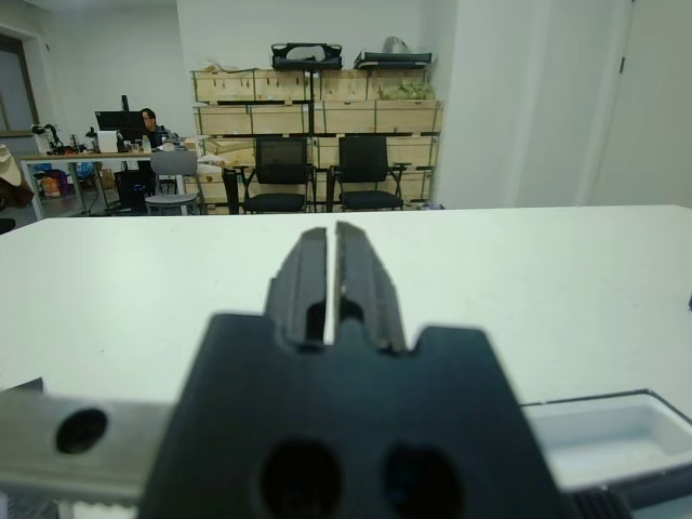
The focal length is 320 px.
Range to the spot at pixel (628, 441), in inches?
6.3 inches
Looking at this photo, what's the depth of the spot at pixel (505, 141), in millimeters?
2093 millimeters
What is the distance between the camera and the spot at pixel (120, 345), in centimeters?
25.3 centimeters
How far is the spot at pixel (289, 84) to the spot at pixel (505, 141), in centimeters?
164.2 centimeters
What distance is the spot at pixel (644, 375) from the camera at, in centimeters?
21.0 centimeters
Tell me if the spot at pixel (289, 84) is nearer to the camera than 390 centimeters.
yes
